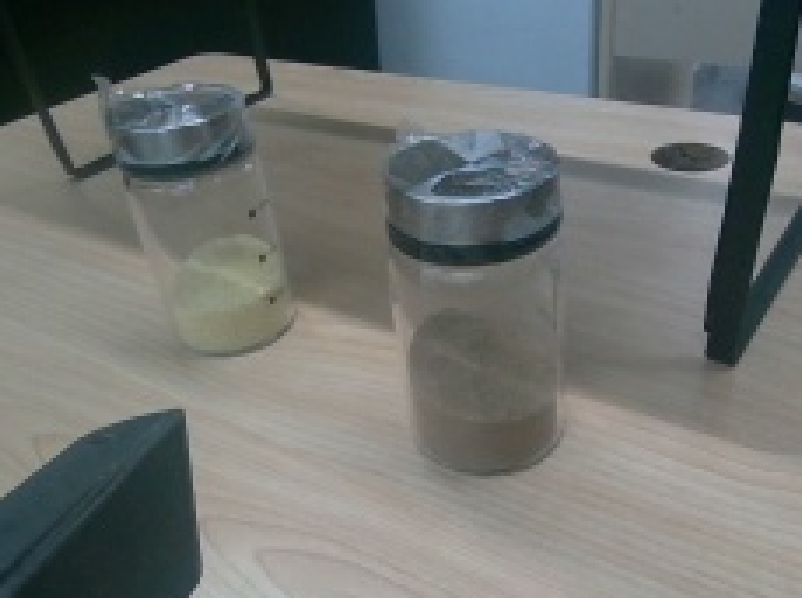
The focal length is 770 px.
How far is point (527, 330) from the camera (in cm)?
28.9
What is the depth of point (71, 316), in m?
0.473
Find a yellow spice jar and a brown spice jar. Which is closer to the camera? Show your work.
Yellow spice jar: pixel (204, 218), depth ~ 36.4 cm
Brown spice jar: pixel (474, 295), depth ~ 27.8 cm
Compare the depths: 27.8 < 36.4
Closer: brown spice jar
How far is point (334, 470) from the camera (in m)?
0.341
